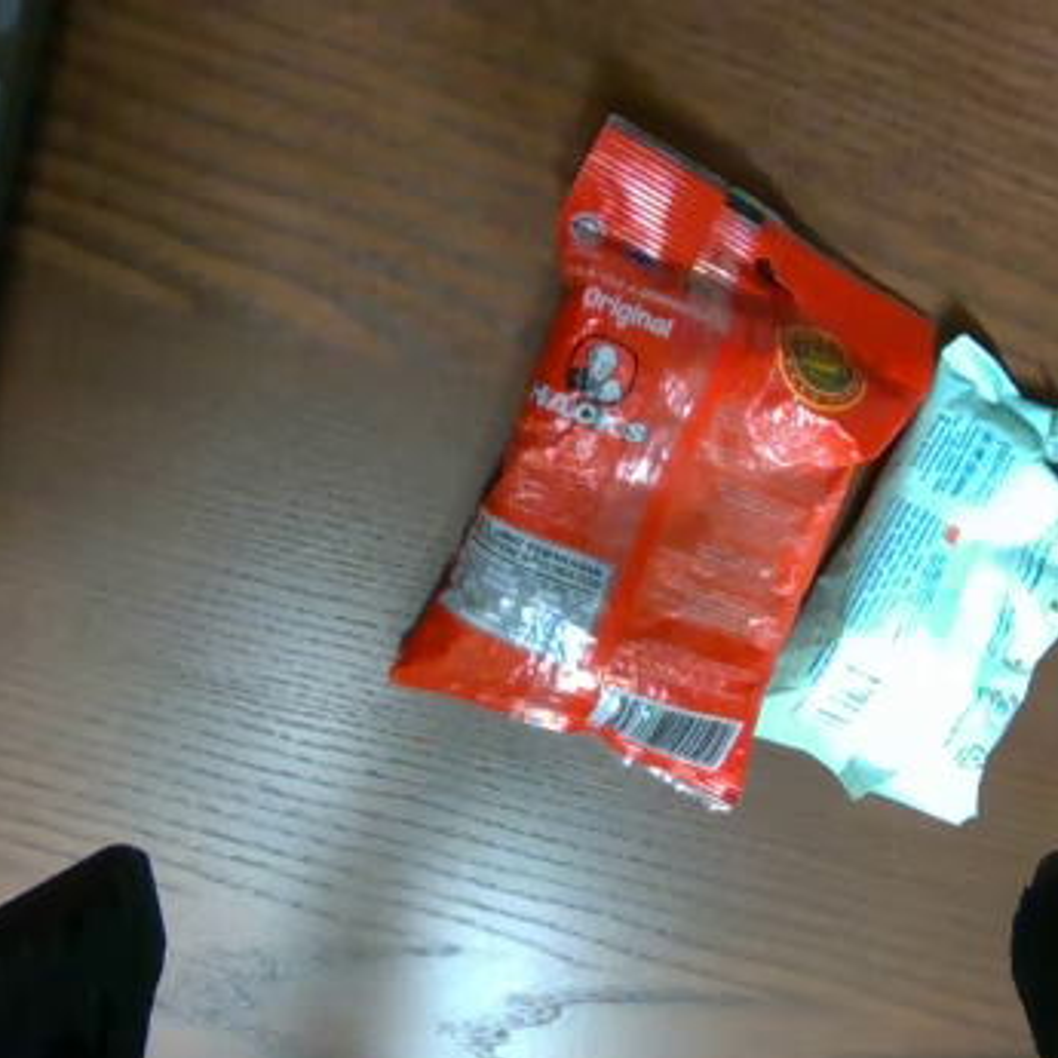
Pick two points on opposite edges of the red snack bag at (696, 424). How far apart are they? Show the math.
Physical size ≈ 15.1 cm
Edge pixels: (578, 729), (777, 217)
Size in pixels = √((777 − 578)² + (729 − 217)²) = 549 px
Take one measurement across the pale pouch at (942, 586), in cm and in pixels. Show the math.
Physical size ≈ 6.8 cm
Edge pixels: (856, 531), (1044, 652)
Size in pixels = √((1044 − 856)² + (652 − 531)²) = 224 px
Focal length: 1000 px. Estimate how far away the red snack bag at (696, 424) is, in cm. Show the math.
Depth = focal length × physical size ÷ size in pixels = 1000 × 15.1 ÷ 549 = 27.5 cm
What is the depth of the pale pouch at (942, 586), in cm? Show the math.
Depth = focal length × physical size ÷ size in pixels = 1000 × 6.8 ÷ 224 = 30.4 cm
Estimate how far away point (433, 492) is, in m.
0.295
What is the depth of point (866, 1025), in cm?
34.9
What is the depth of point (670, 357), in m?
0.257
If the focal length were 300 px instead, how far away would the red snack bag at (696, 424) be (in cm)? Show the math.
Depth = focal length × physical size ÷ size in pixels = 300 × 15.1 ÷ 549 = 8.3 cm
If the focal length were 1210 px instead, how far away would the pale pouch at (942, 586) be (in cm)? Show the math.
Depth = focal length × physical size ÷ size in pixels = 1210 × 6.8 ÷ 224 = 36.7 cm
